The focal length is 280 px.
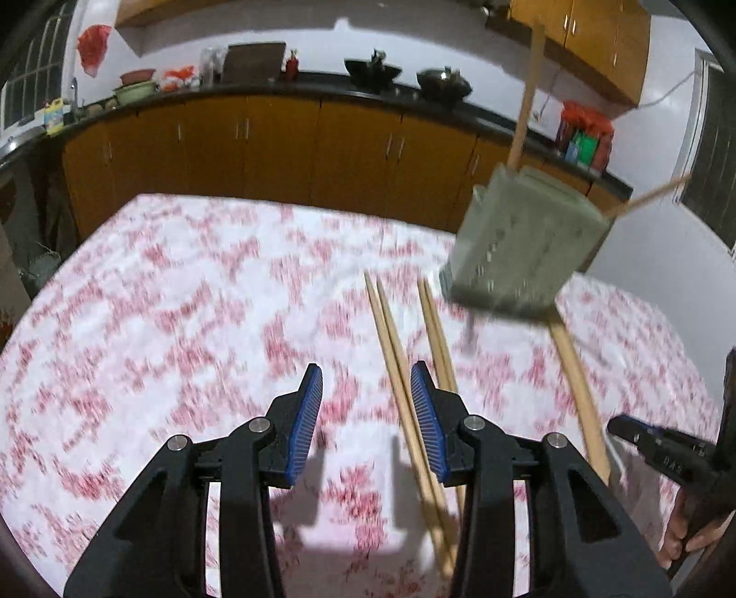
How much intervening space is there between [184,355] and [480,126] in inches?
56.44

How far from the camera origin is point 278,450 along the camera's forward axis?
0.07 m

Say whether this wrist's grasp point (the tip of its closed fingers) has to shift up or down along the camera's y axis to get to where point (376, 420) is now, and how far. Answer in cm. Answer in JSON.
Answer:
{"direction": "down", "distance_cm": 4.6}

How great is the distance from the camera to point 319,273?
27.5 centimetres

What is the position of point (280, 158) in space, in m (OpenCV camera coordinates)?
(-0.429, -0.700, 1.243)

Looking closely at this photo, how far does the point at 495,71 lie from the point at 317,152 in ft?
4.35

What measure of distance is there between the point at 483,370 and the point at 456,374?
0.03 m

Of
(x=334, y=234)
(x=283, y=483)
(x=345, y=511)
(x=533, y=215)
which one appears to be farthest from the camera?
(x=334, y=234)

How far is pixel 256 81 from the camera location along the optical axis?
1.30m

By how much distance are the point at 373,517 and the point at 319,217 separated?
33.3 cm

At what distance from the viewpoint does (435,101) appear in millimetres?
1231

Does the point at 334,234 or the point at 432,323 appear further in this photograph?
the point at 334,234

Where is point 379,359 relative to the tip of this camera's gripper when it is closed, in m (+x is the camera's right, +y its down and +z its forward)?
(0.009, 0.012, 0.084)

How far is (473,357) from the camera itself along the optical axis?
23.3 centimetres

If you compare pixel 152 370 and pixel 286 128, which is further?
pixel 286 128

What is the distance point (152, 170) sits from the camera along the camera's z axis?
121.1 centimetres

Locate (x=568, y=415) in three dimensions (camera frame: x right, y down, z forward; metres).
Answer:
(0.187, 0.108, 0.198)

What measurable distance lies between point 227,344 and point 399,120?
1281 millimetres

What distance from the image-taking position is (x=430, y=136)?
1.16m

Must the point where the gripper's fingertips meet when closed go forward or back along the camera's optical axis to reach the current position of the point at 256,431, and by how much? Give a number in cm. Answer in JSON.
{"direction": "back", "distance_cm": 5.8}

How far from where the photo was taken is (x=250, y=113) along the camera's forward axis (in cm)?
107.2

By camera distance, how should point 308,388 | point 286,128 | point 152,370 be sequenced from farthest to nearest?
point 286,128, point 152,370, point 308,388

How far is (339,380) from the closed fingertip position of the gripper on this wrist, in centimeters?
7.1

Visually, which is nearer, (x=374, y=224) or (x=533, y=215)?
(x=533, y=215)

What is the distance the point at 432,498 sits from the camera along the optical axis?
0.460ft

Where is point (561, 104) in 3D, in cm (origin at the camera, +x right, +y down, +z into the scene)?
(139.3, -139.7, 130.6)

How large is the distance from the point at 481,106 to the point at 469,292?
1843mm
